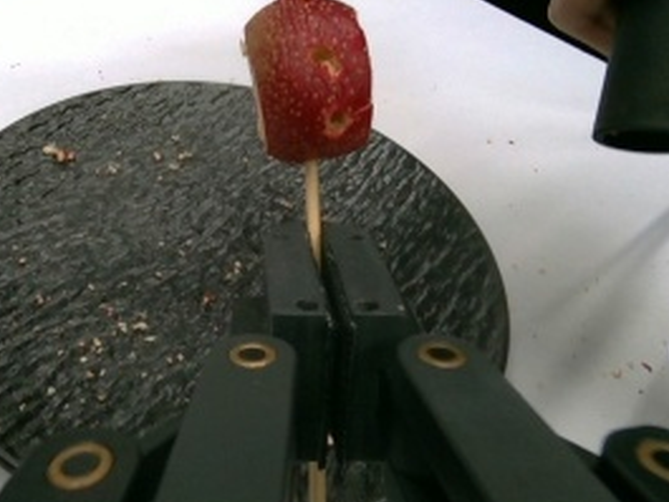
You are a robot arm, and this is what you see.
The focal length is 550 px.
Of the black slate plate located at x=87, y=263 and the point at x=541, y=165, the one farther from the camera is the point at x=541, y=165.
